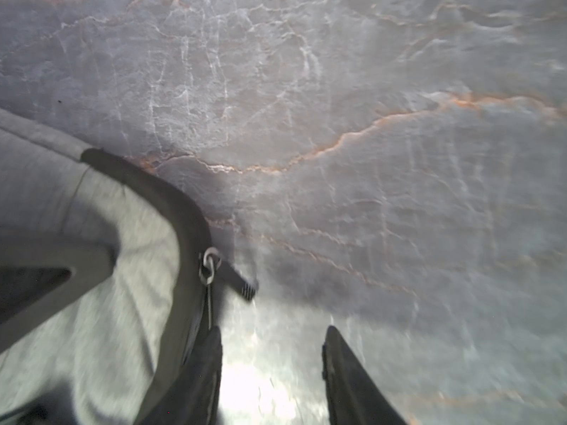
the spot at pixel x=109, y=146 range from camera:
5.2 inches
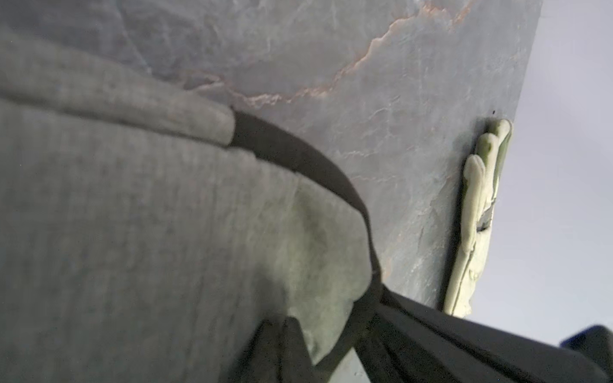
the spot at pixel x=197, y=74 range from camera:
2.8 inches
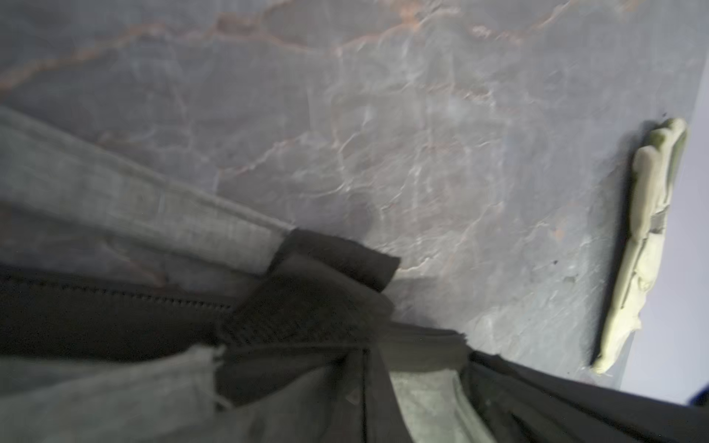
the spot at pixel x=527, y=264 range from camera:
6.7 inches
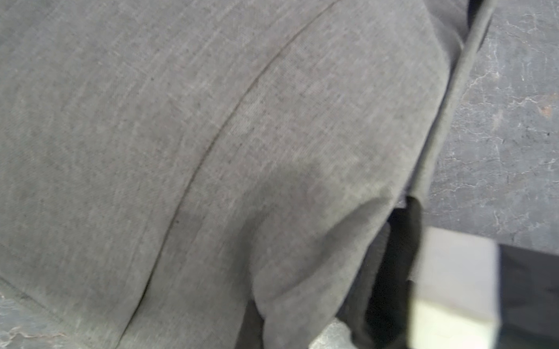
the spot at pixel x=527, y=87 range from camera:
12.5 inches
